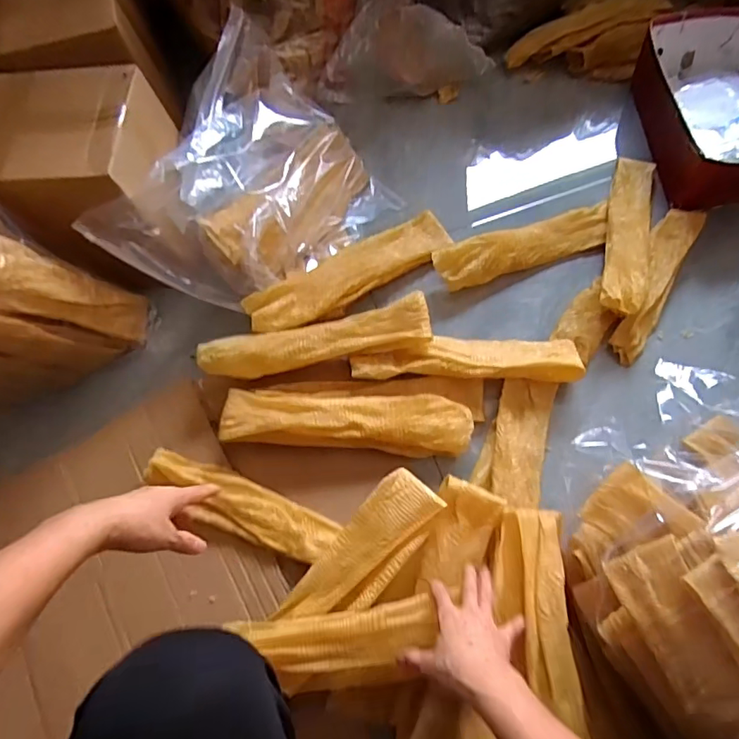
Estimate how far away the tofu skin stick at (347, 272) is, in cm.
81.1
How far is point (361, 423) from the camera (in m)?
0.697
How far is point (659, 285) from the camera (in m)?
0.793
